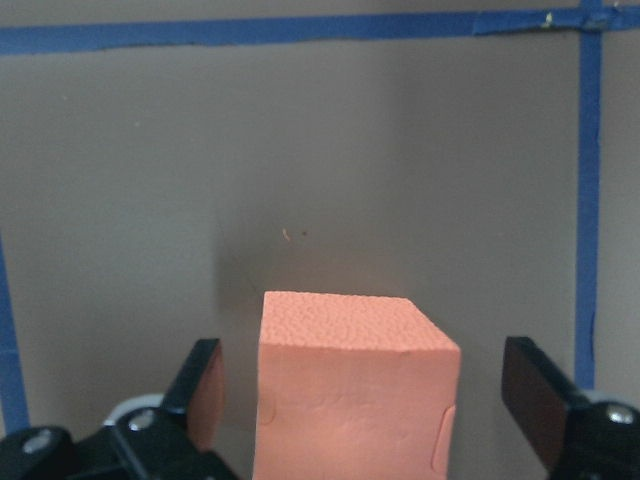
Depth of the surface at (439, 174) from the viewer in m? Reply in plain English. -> I'd say 0.193 m.
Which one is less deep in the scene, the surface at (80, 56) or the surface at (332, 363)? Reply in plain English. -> The surface at (332, 363), I think.
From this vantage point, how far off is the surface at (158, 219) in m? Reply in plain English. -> Maybe 0.185 m.
